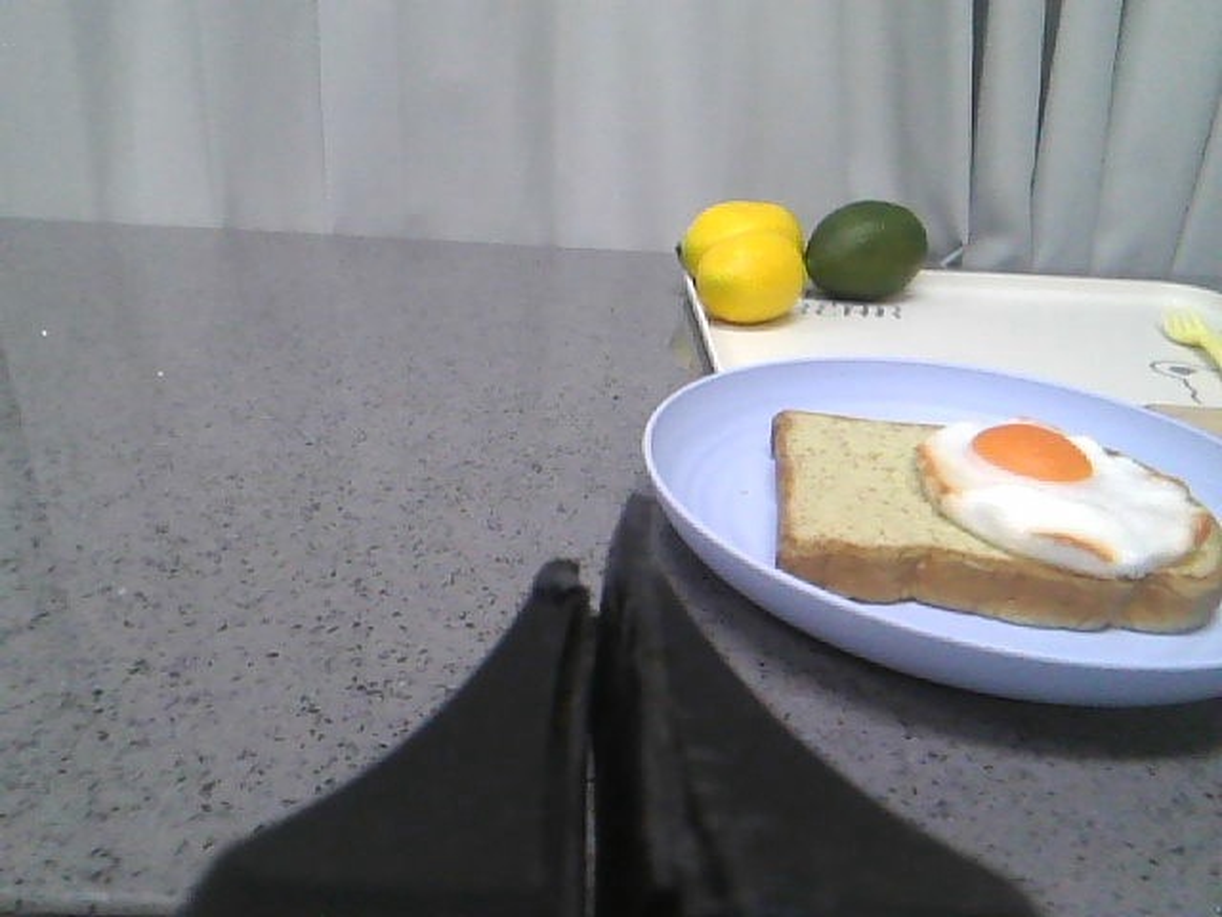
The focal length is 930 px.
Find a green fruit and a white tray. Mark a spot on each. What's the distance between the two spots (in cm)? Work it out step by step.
Green fruit: at (867, 247), depth ≈ 61.5 cm
White tray: at (1083, 333), depth ≈ 60.7 cm
Difference in the image plane ≈ 14.7 cm
Depth difference = 61.5 - 60.7 = 0.8 cm
Distance = √(difference in the image plane² + depth difference²) = √(14.7² + 0.8²) = 14.7 cm
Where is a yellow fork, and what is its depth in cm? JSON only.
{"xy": [1186, 325], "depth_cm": 60.0}
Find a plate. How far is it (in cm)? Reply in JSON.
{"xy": [707, 434], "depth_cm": 37.8}
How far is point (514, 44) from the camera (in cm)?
71.6
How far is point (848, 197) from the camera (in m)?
0.775
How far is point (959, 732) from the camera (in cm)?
24.5
